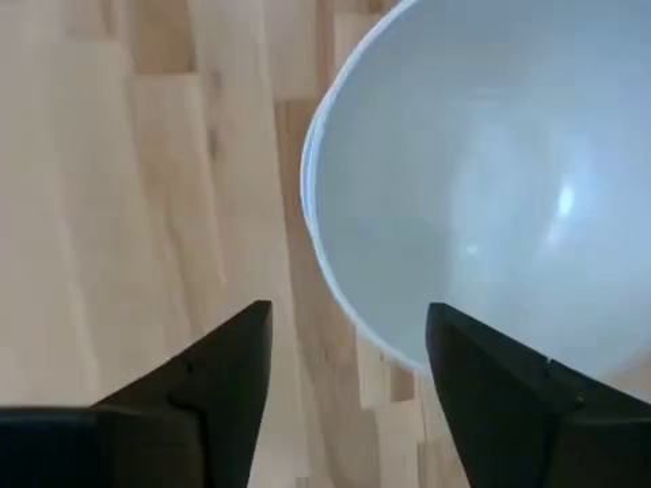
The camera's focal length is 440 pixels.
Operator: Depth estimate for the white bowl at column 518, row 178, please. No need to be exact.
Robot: Looks like 0.24 m.
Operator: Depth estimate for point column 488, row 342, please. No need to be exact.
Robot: Looks like 0.08 m.
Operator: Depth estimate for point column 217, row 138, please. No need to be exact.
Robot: Looks like 0.28 m.
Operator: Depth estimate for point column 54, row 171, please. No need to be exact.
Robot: Looks like 0.26 m.
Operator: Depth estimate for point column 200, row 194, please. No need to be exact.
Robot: Looks like 0.28 m.
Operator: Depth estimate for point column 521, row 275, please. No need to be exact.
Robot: Looks like 0.24 m.
